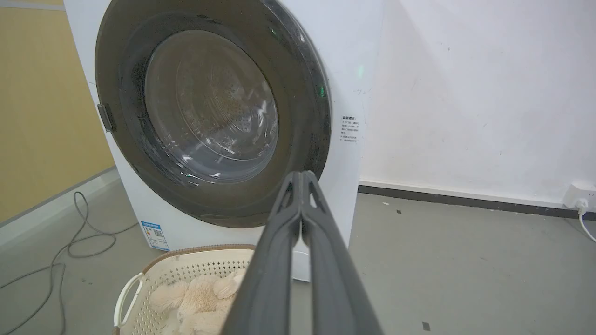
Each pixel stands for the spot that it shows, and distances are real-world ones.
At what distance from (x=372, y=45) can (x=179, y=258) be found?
2.009ft

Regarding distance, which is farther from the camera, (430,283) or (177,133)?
(430,283)

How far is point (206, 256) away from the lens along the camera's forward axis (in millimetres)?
567

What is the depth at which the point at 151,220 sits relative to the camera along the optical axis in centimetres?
64.8

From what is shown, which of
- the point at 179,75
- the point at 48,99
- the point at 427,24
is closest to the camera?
the point at 179,75

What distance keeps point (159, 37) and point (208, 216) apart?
36.5 cm

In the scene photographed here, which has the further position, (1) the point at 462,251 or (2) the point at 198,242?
(1) the point at 462,251

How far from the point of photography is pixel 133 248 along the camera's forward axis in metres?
0.752

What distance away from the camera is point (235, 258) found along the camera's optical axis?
1.886 ft

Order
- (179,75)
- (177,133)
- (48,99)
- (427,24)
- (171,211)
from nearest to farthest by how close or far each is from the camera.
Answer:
(179,75) < (177,133) < (171,211) < (427,24) < (48,99)

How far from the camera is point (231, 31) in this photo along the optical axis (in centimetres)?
34.5

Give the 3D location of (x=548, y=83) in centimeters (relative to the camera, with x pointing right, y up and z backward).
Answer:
(81.1, 26.5, -69.3)

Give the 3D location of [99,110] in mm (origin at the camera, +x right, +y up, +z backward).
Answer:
(-414, 117, -461)

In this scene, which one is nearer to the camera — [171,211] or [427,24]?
[171,211]

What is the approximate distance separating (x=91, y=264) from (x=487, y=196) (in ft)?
4.766

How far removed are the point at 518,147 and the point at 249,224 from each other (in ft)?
3.209

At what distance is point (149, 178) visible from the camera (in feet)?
1.716

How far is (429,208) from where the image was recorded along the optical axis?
0.946 meters

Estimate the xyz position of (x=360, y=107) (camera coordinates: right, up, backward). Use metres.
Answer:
(0.105, 0.097, -0.380)

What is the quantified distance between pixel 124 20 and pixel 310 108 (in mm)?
341

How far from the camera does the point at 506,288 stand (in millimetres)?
619

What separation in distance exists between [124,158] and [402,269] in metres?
0.837

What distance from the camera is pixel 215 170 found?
0.546 metres
